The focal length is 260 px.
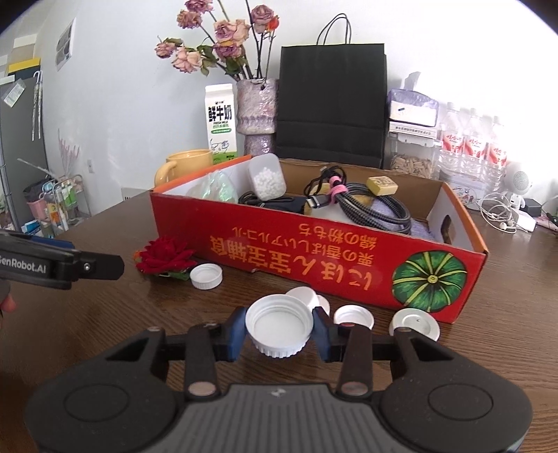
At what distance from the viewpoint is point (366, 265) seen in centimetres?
18.6

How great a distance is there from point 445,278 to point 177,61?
66.1 centimetres

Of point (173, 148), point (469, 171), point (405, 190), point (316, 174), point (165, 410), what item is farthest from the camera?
point (173, 148)

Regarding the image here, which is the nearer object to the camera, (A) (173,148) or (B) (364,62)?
(B) (364,62)

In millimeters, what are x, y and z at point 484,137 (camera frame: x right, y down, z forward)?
(472, -264, 414)

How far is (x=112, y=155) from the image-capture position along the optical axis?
1076 mm

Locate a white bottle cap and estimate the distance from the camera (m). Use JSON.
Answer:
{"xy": [279, 325], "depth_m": 0.135}

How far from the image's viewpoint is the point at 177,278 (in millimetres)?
238

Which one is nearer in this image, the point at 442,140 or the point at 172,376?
the point at 172,376

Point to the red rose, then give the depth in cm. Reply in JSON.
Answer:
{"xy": [167, 256], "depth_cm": 22.5}

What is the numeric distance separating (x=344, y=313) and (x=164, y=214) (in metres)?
0.20

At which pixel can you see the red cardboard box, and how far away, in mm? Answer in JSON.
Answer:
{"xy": [314, 251], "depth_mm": 199}

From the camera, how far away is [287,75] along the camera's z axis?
1.643 ft

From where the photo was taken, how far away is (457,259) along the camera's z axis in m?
0.15

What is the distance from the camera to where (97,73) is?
860 millimetres

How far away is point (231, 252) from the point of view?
0.792 ft

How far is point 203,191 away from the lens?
281mm

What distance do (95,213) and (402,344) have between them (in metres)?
1.87

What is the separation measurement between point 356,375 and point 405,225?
19.9 cm

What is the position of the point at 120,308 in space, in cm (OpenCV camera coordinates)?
(-14.3, 5.1, 19.9)
